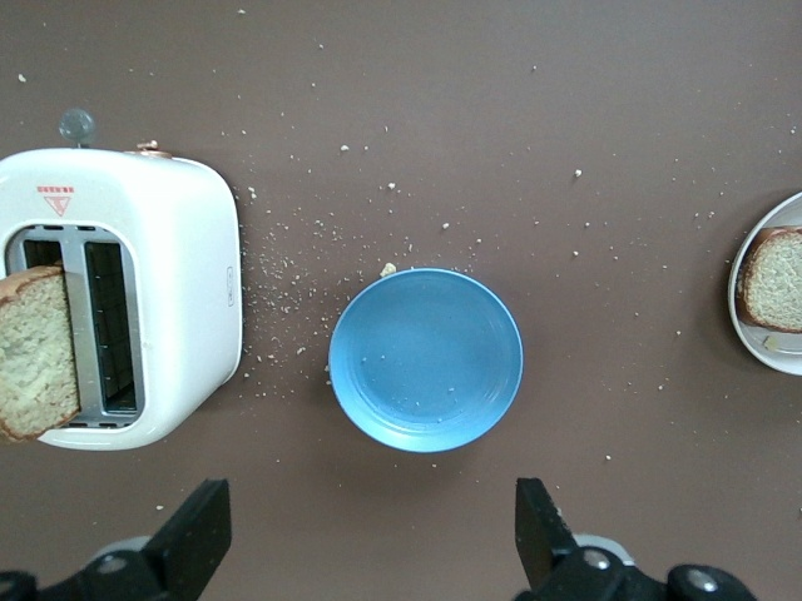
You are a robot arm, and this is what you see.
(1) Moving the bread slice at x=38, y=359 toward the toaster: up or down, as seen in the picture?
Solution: up
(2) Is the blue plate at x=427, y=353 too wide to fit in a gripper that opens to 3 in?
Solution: yes
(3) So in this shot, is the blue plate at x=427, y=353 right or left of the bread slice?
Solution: right
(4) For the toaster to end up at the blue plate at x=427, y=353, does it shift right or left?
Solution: right
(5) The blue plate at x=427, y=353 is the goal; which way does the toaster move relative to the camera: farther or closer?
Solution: farther
